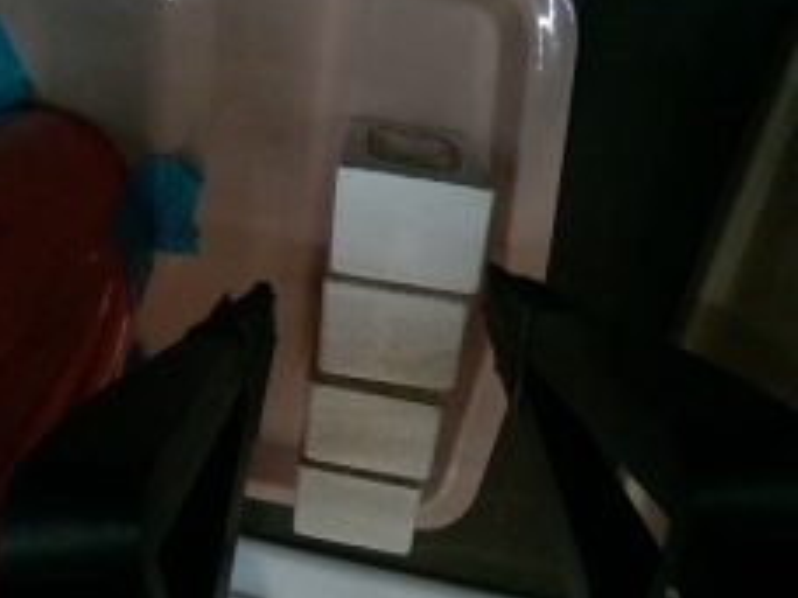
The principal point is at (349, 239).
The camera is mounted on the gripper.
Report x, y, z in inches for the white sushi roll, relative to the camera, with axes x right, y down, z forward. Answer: (0.5, 0.9, 5.6)
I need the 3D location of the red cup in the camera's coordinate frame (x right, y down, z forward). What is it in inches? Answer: (-2.6, 0.4, 4.2)
